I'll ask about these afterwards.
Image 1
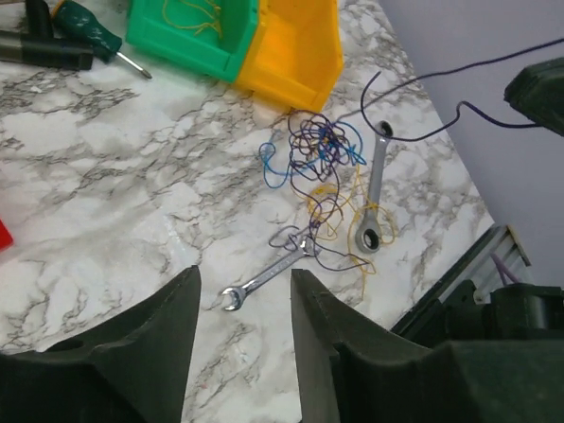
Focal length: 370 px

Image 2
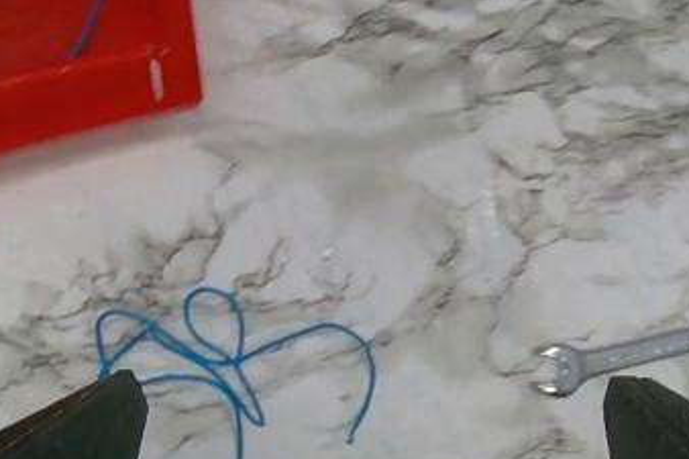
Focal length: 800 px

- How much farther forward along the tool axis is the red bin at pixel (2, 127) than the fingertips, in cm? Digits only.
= 12.4
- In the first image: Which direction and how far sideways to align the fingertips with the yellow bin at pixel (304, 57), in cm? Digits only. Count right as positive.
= 6.3
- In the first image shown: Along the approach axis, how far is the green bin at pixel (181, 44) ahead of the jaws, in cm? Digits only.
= 30.9
